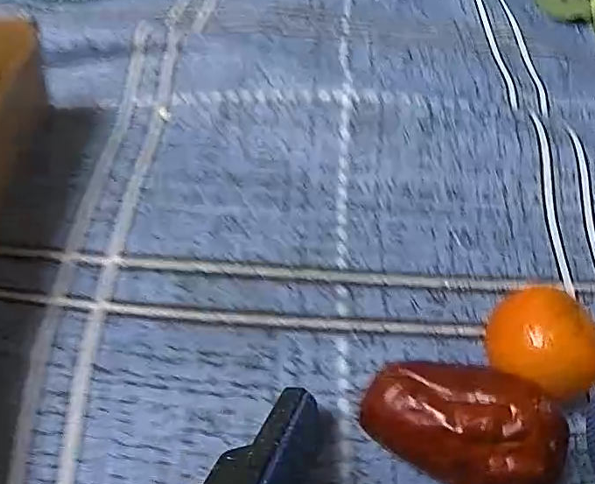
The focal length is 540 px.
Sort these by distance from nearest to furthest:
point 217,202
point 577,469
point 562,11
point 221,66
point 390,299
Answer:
point 577,469
point 390,299
point 217,202
point 221,66
point 562,11

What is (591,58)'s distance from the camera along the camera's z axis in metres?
0.234

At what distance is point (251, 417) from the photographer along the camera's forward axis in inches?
5.04

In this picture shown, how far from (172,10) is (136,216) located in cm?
13.2

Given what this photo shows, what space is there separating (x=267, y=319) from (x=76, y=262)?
6.3 centimetres

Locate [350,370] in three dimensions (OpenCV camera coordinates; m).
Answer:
(0.013, 0.033, 0.136)

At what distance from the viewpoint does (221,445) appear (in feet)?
0.406

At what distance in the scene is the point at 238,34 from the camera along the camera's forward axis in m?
0.229

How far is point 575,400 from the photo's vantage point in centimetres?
12.8

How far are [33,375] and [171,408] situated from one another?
0.138ft

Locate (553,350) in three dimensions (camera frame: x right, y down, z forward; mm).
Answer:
(59, 26, 113)

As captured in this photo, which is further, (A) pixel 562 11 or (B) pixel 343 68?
(A) pixel 562 11

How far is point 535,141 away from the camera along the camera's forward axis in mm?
188

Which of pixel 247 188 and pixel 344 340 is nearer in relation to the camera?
pixel 344 340

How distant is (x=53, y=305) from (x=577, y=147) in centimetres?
19.3

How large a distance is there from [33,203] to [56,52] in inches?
3.34

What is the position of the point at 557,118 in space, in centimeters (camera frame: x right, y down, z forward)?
(10.5, -5.2, 19.9)

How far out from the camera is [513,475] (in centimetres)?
9.8

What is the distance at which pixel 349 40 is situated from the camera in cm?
22.9

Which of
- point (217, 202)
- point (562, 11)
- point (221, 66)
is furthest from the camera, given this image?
point (562, 11)

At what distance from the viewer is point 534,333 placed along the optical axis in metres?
0.116

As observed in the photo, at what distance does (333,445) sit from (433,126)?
0.119m

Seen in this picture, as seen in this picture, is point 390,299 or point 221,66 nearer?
point 390,299
